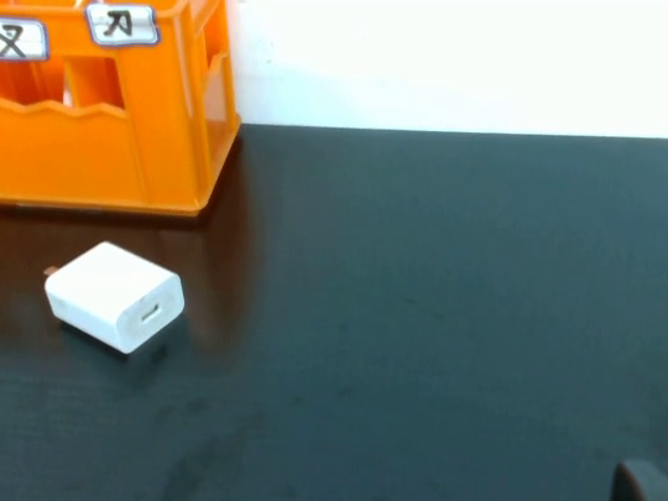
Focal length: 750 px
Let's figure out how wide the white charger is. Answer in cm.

6.4 cm

